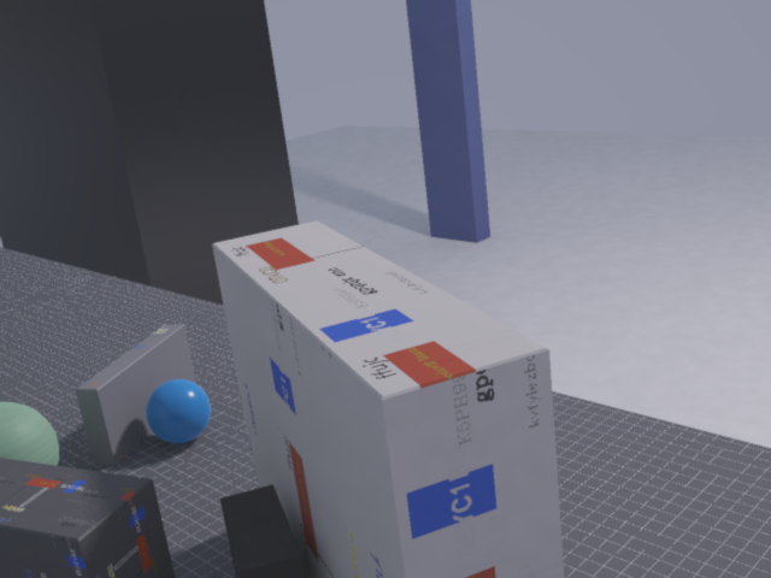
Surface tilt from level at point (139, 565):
90°
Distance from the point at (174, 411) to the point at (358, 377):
344 millimetres
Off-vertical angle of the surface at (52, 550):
0°
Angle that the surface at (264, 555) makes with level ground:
1°
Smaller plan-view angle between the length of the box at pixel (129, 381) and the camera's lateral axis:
73°
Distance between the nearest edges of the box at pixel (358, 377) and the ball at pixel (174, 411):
109 millimetres
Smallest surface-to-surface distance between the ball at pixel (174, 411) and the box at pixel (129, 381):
9 millimetres
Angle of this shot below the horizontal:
19°
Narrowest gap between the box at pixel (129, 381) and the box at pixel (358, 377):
138 millimetres
